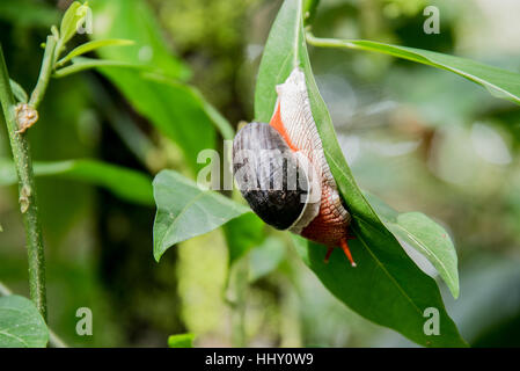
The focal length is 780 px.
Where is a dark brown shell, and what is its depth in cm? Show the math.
Position in the image: (269, 175)
Opposite edges: (247, 124), (291, 225)
Span in pixels = sqrt((291 - 247)^2 + (225 - 124)^2) = 110 px
Real span ≈ 4.0 cm
Distance from the camera = focal length * real span / span in pixels = 780 * 4.0 / 110 = 28.4 cm
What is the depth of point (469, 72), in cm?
27.4
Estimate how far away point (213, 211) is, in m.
0.28
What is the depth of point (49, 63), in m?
0.27
